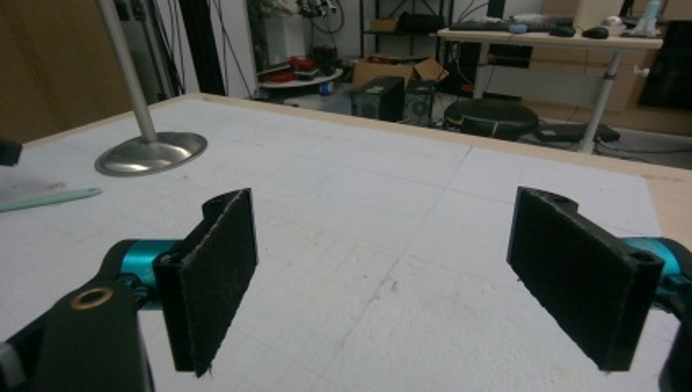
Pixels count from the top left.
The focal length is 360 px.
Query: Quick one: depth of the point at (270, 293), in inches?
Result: Looking through the camera, the point at (270, 293) is about 10.7 in away.
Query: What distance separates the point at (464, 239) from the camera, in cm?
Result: The depth of the point at (464, 239) is 32.0 cm.
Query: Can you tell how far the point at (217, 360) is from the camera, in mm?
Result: The depth of the point at (217, 360) is 224 mm.
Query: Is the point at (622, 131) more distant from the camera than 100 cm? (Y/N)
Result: Y
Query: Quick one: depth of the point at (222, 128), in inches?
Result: In this image, the depth of the point at (222, 128) is roughly 23.4 in.
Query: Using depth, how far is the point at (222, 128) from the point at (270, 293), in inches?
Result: The straight-line distance between the point at (222, 128) and the point at (270, 293) is 15.8 in.
